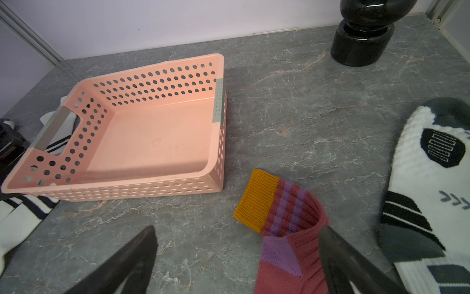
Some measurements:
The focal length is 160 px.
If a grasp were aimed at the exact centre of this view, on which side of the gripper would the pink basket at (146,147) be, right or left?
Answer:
Left.
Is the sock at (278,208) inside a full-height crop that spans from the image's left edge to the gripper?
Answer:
No.
